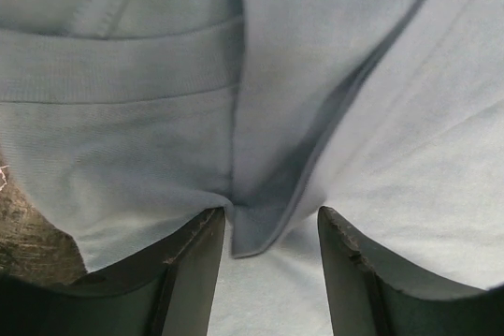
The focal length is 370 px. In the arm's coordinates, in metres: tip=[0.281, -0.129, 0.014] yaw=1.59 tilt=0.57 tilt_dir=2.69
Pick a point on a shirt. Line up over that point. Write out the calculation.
Shirt: at (280, 177)
Going straight down, the gripper lands at: (259, 203)
Offset right in the image ≈ 0.009 m
Offset up in the image ≈ 0.011 m
Image right, in the arm's axes = (cos(yaw), sin(yaw)) = (cos(1.59), sin(1.59)) = (-0.019, 1.000)
Image up, in the arm's axes = (-sin(yaw), cos(yaw)) = (-1.000, -0.019)
Move = offset right × image right + offset up × image up = 0.009 × (-0.019, 1.000) + 0.011 × (-1.000, -0.019) = (-0.011, 0.009) m
Target = tip + move = (0.281, -0.129) + (-0.011, 0.009) = (0.270, -0.120) m
Length of the move = √((-0.011)² + 0.009²) = 0.014 m
Already lined up (within 0.02 m)? 0.014 < 0.02, so yes
